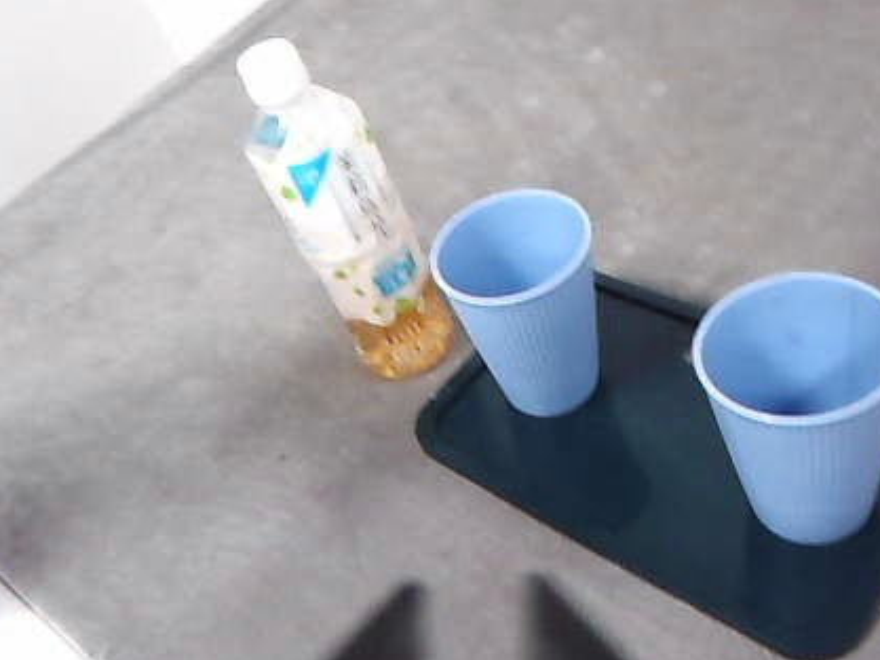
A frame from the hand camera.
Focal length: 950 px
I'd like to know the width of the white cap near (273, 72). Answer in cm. I'd estimate 3.1 cm.
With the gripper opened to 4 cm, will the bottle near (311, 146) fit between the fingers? No
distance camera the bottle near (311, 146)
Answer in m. Estimated at 0.484 m.
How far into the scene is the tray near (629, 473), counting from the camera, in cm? I'd say 49.8 cm.
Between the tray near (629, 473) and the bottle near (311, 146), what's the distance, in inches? My estimate is 9.3 in.
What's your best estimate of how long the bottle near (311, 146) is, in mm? Around 211 mm long.
